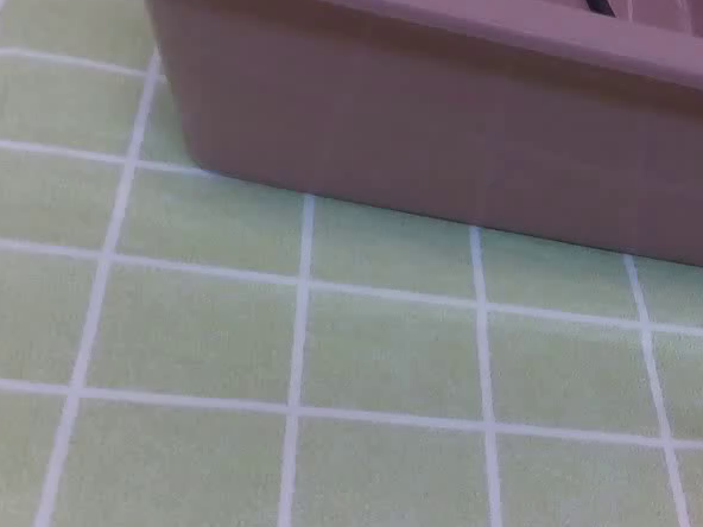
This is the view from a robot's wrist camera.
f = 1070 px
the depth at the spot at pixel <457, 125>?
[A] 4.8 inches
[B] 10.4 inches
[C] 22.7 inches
B
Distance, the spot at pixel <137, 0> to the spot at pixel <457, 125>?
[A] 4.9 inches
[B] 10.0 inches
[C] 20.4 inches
A
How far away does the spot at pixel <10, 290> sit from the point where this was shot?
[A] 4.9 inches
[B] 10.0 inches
B
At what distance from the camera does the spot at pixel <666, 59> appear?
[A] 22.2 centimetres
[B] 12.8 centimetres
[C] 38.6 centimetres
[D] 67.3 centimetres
A
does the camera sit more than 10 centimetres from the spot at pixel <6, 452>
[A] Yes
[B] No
A
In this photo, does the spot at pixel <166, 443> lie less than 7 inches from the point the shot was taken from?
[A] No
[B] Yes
A
